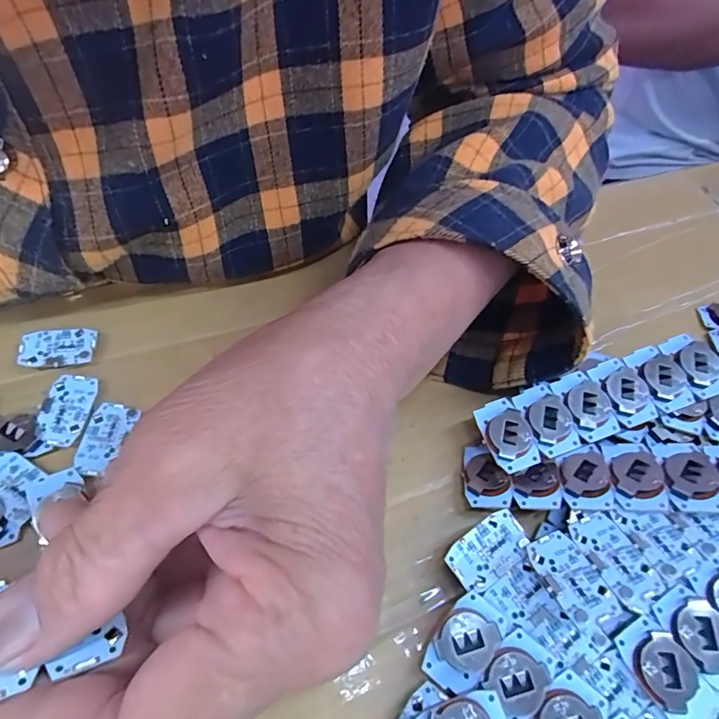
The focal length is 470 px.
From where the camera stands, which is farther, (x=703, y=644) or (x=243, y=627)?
(x=703, y=644)

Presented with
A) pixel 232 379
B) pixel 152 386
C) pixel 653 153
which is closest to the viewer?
pixel 232 379

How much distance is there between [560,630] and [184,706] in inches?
4.94

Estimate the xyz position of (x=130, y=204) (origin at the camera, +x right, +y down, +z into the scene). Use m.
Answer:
(-0.087, -0.059, 0.180)

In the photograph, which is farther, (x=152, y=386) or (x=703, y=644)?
(x=152, y=386)

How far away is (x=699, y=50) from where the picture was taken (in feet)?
1.738

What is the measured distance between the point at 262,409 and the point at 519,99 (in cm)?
19.8

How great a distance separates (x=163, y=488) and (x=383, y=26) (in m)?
0.171

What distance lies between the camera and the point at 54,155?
176mm

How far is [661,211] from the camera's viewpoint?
0.398 metres

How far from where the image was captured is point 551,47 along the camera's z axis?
0.216 meters

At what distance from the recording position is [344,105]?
7.41 inches

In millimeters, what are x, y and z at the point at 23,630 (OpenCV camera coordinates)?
(-75, 60, 105)

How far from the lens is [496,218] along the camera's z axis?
6.54 inches

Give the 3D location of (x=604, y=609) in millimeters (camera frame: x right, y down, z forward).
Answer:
(78, 80, 151)

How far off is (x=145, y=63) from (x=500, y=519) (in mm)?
200

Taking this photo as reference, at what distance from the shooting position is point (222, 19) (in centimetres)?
15.0

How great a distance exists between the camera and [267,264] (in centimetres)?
23.3

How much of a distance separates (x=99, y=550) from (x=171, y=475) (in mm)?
23

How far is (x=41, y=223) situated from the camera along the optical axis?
17.9cm

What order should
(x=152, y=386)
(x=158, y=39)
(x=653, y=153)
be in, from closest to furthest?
1. (x=158, y=39)
2. (x=152, y=386)
3. (x=653, y=153)

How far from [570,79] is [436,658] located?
0.847 feet
